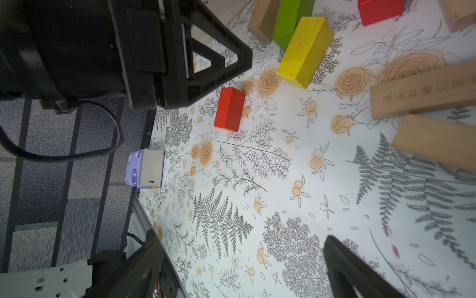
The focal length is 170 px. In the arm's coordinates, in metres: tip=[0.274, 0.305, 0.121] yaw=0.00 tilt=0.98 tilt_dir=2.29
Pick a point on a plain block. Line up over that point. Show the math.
Plain block: at (424, 94)
Where the gripper would land: (317, 220)
Offset right in the picture ~ 0.089 m
Offset up in the picture ~ 0.092 m
Picture right, in the arm's axes = (cos(yaw), sin(yaw)) = (cos(0.00), sin(0.00)) = (1.000, 0.000)
Picture up, in the arm's axes = (-sin(yaw), cos(yaw)) = (0.000, 1.000)
Move = offset right * picture right + offset up * picture up = 0.089 * (1.000, 0.000) + 0.092 * (0.000, 1.000) = (0.089, 0.092) m
Goal = tip + move = (0.274, 0.305) + (0.089, 0.092) = (0.363, 0.397) m
Length of the move = sqrt(0.089**2 + 0.092**2) = 0.128 m
Already lined up (within 0.02 m)? 0.128 >= 0.02, so no
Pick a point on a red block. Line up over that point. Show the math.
Red block: at (227, 118)
Where the gripper would land: (317, 220)
Offset right in the picture ~ -0.110 m
Offset up in the picture ~ 0.127 m
Picture right, in the arm's axes = (cos(yaw), sin(yaw)) = (cos(0.00), sin(0.00)) = (1.000, 0.000)
Picture up, in the arm's axes = (-sin(yaw), cos(yaw)) = (0.000, 1.000)
Move = offset right * picture right + offset up * picture up = -0.110 * (1.000, 0.000) + 0.127 * (0.000, 1.000) = (-0.110, 0.127) m
Goal = tip + move = (0.274, 0.305) + (-0.110, 0.127) = (0.164, 0.432) m
Length of the move = sqrt((-0.110)**2 + 0.127**2) = 0.168 m
Already lined up (within 0.02 m)? 0.168 >= 0.02, so no
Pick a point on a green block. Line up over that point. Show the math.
Green block: at (295, 9)
Where the gripper would land: (317, 220)
Offset right in the picture ~ 0.008 m (measured parallel to the ground, though from here the point appears left of the landing spot)
Offset up in the picture ~ 0.215 m
Picture right, in the arm's axes = (cos(yaw), sin(yaw)) = (cos(0.00), sin(0.00)) = (1.000, 0.000)
Picture up, in the arm's axes = (-sin(yaw), cos(yaw)) = (0.000, 1.000)
Move = offset right * picture right + offset up * picture up = 0.008 * (1.000, 0.000) + 0.215 * (0.000, 1.000) = (0.008, 0.215) m
Goal = tip + move = (0.274, 0.305) + (0.008, 0.215) = (0.282, 0.520) m
Length of the move = sqrt(0.008**2 + 0.215**2) = 0.215 m
Already lined up (within 0.02 m)? 0.215 >= 0.02, so no
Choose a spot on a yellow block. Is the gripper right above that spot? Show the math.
Yellow block: at (313, 36)
Where the gripper would land: (317, 220)
Offset right in the picture ~ 0.024 m (measured parallel to the ground, though from here the point appears left of the landing spot)
Offset up in the picture ~ 0.172 m
Picture right, in the arm's axes = (cos(yaw), sin(yaw)) = (cos(0.00), sin(0.00)) = (1.000, 0.000)
Picture up, in the arm's axes = (-sin(yaw), cos(yaw)) = (0.000, 1.000)
Move = offset right * picture right + offset up * picture up = 0.024 * (1.000, 0.000) + 0.172 * (0.000, 1.000) = (0.024, 0.172) m
Goal = tip + move = (0.274, 0.305) + (0.024, 0.172) = (0.298, 0.477) m
Length of the move = sqrt(0.024**2 + 0.172**2) = 0.174 m
Lined up (within 0.02 m)? 0.174 >= 0.02, so no
